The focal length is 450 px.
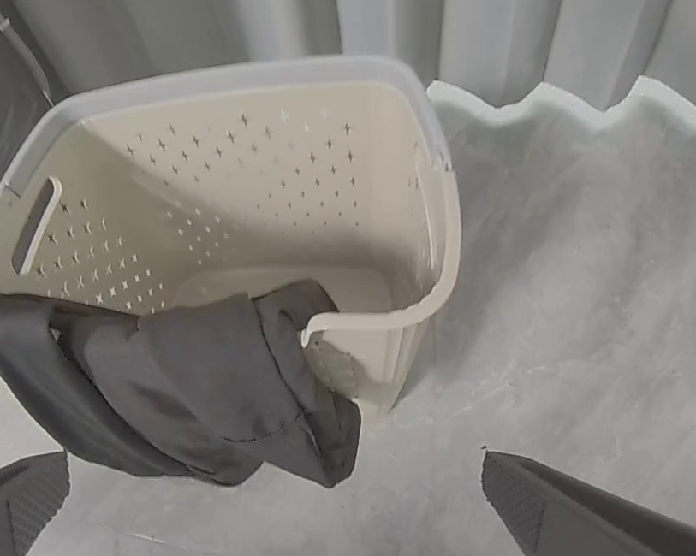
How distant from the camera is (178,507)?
516 millimetres

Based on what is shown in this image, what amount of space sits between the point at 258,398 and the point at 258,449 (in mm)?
47

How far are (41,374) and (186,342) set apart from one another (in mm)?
122

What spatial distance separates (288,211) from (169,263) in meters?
0.206

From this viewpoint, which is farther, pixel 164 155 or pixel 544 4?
pixel 544 4

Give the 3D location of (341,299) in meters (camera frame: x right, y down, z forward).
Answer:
(-0.009, 0.031, 0.633)

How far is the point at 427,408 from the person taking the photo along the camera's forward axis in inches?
22.28

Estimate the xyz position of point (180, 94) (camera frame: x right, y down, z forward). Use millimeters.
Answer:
(-160, -180, 391)

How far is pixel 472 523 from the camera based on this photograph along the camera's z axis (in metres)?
0.496

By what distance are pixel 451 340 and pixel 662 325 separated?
1.032 feet

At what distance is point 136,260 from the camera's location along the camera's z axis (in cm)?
55.0

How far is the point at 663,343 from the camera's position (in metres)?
0.579

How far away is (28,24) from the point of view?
21.79 inches

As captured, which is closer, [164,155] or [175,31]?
[164,155]

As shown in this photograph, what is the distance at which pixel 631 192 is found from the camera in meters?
0.704

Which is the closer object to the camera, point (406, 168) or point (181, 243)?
point (406, 168)

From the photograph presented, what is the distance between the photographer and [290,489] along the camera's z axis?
52.6 cm

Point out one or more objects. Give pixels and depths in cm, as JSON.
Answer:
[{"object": "garment", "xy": [181, 389], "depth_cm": 27.5}]
